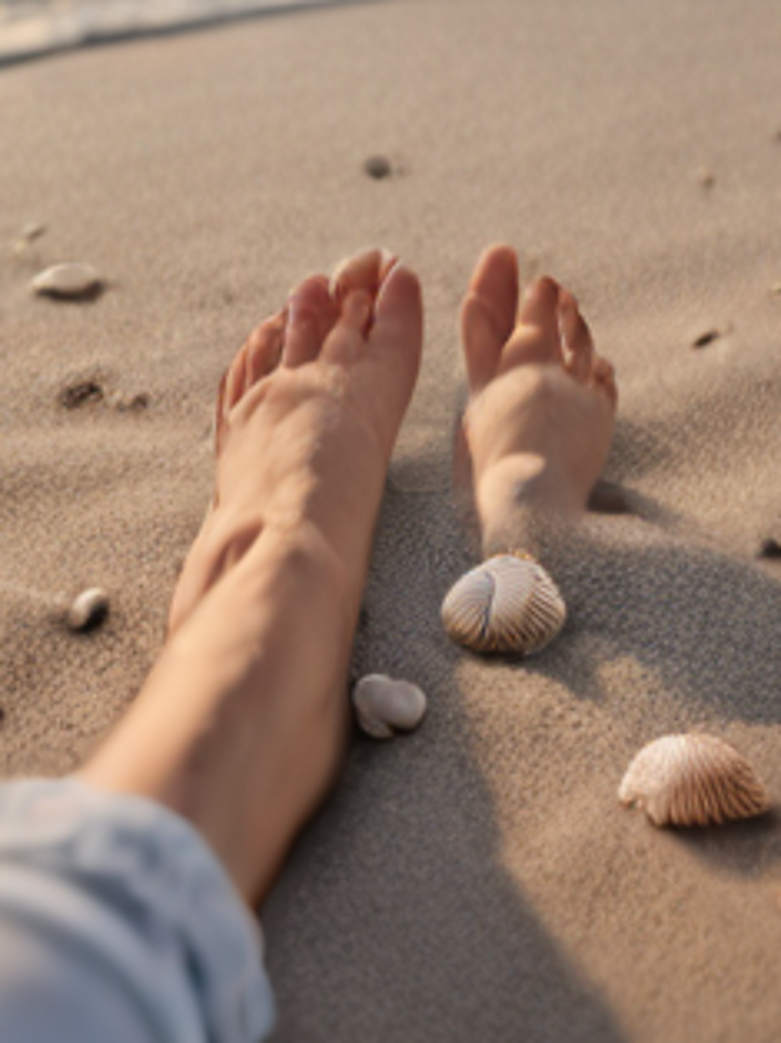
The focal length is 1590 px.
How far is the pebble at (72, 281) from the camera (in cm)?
83.3
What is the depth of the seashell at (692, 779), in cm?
50.1
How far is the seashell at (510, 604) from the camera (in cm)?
58.2
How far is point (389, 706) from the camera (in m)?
0.55
